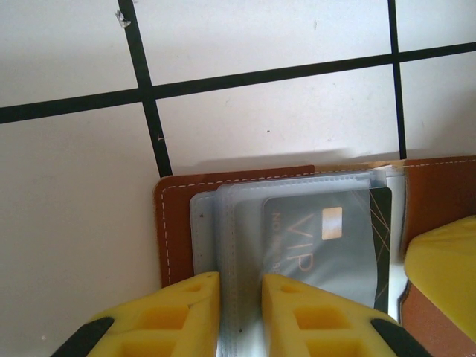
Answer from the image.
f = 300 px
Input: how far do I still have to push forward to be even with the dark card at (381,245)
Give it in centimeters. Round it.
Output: 2
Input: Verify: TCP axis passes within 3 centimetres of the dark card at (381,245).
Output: no
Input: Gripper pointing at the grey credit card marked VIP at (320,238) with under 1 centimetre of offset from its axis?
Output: no
